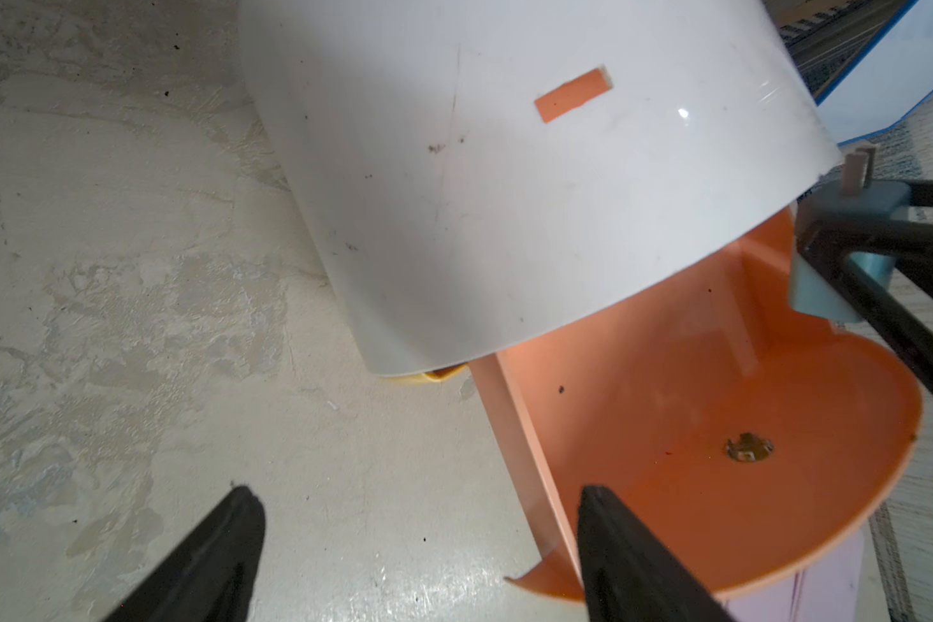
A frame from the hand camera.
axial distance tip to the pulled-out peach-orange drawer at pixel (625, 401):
8 cm
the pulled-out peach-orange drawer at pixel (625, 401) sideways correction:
right: 9 cm
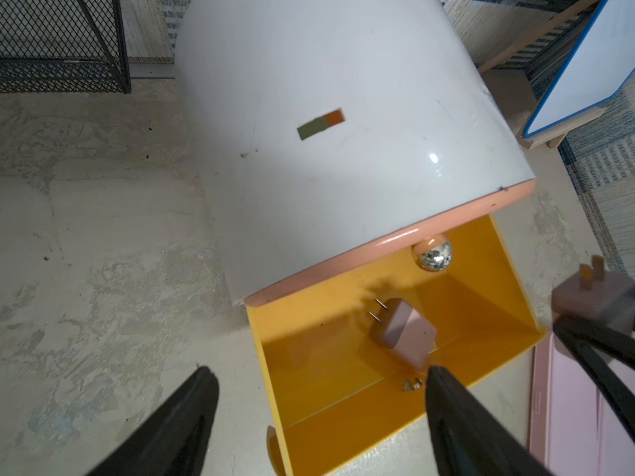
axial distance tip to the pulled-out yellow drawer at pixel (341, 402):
8 cm
